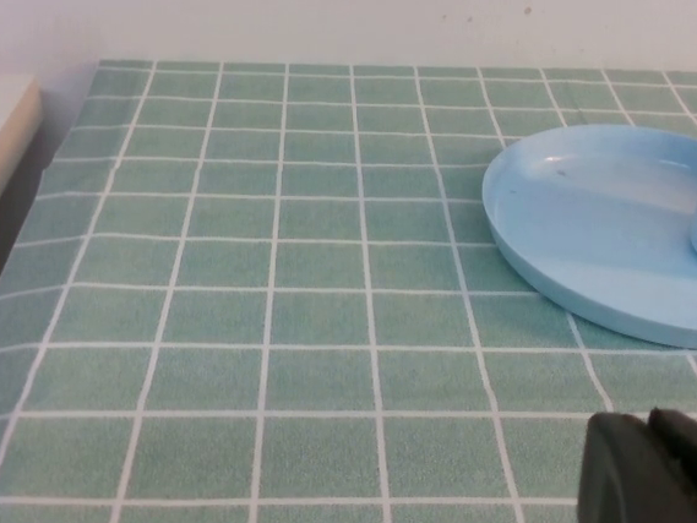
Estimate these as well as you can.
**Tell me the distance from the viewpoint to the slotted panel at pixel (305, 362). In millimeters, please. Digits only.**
can't see any slotted panel

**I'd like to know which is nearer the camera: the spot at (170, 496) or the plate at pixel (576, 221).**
spot at (170, 496)

